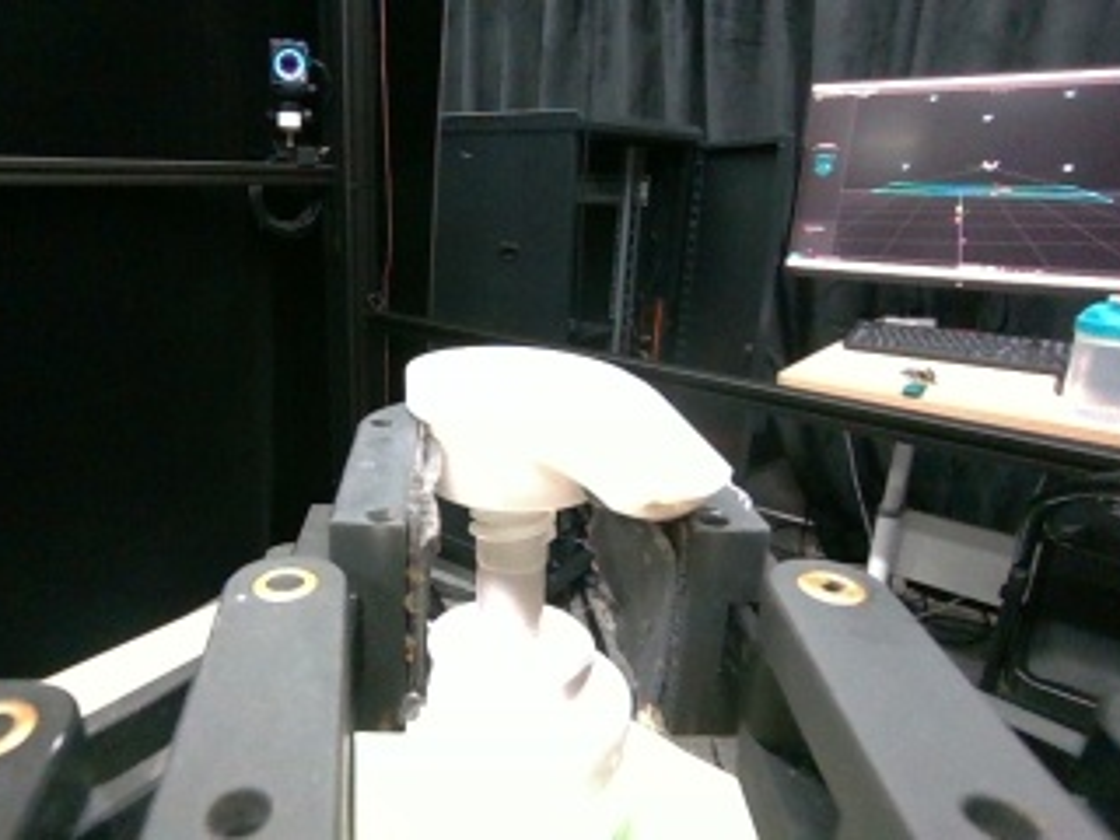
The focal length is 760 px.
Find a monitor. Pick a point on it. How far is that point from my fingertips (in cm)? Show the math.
Where the fingertips would meet: pixel (510, 464), depth ≈ 11.2 cm
Monitor: pixel (992, 180), depth ≈ 130.8 cm
Forward = object depth − fingertip depth = 130.8 − 11.2 = 119.6 cm
Right of the fingertips ≈ 93.1 cm
Down from the fingertips ≈ -42.1 cm
Straight-line distance = √(forward² + right² + down²) = √(119.6² + 93.1² + (-42.1)²) = 157.3 cm
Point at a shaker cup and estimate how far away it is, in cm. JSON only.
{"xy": [1111, 351], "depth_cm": 96.1}
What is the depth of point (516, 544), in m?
0.084
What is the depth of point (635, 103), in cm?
217.4
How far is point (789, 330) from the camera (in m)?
1.974
